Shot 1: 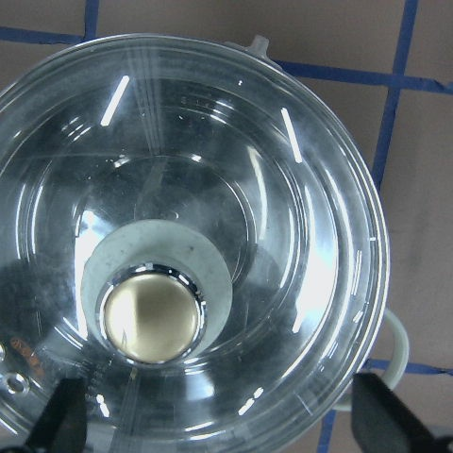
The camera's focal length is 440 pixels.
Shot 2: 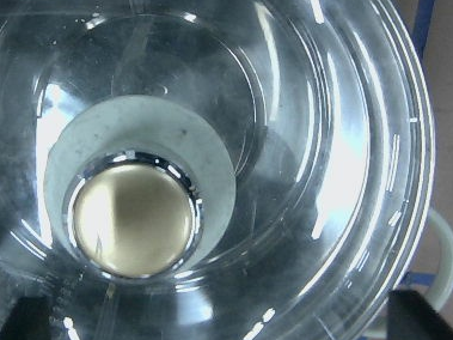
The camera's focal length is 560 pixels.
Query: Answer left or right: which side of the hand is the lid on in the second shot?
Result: Left.
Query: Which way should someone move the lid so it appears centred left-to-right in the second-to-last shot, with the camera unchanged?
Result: Right.
